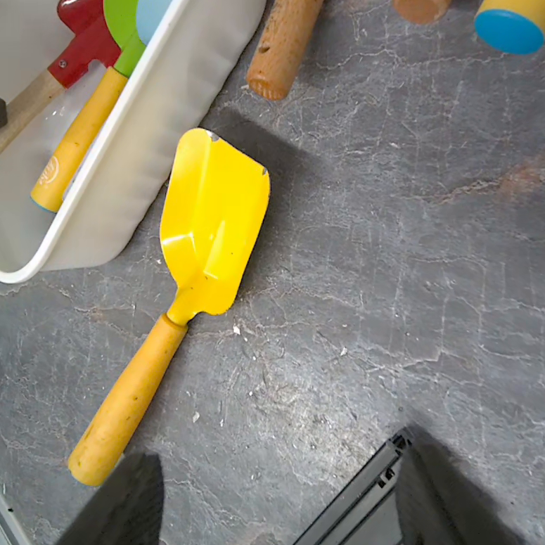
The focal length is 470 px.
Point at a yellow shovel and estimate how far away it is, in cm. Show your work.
Pixel: (221, 181)
Edge pixels: (132, 434), (232, 148)
Span in the image = √((232 − 132)² + (434 − 148)²) = 303 px
Actual span ≈ 16.6 cm
Depth = focal length × actual span / span in the image = 470 × 16.6 / 303 = 25.7 cm
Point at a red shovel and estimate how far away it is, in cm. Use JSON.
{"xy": [90, 46], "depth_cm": 33.1}
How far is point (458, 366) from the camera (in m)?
0.20
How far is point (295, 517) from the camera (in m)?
0.23
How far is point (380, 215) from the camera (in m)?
0.22
